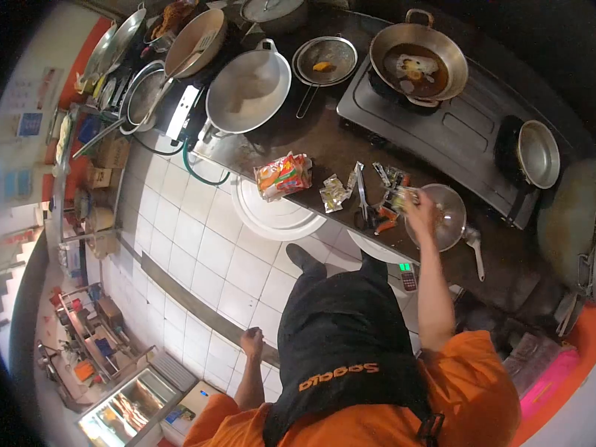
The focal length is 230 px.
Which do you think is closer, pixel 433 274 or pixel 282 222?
pixel 433 274

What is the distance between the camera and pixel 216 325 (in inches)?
69.34

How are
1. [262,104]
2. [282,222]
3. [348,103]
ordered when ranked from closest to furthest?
[348,103] < [262,104] < [282,222]

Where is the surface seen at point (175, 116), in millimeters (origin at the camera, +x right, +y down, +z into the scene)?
(-520, -435, 771)

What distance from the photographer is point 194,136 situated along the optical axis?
0.831 meters

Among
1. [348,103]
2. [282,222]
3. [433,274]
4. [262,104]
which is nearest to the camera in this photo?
[433,274]

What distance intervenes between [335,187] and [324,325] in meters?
0.403

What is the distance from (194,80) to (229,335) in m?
1.815

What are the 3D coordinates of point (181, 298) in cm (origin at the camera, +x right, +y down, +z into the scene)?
(-110.7, 67.9, 184.9)

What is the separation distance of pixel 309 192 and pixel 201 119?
1.833 ft

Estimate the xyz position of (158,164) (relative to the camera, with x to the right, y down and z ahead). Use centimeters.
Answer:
(-128.8, -52.6, 174.1)

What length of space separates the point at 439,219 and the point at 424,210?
19.8cm

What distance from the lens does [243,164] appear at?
76.9 cm

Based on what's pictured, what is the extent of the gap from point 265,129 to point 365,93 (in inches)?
13.81

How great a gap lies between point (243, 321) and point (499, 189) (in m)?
1.794

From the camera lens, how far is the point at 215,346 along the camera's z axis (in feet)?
5.909

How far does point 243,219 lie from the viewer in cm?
104.5

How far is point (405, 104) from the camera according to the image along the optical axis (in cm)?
49.7

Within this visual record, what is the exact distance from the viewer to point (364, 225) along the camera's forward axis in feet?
2.256

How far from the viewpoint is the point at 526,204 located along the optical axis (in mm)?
422

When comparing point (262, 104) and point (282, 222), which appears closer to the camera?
point (262, 104)

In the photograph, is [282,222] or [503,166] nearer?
[503,166]

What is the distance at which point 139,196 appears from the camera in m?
1.856
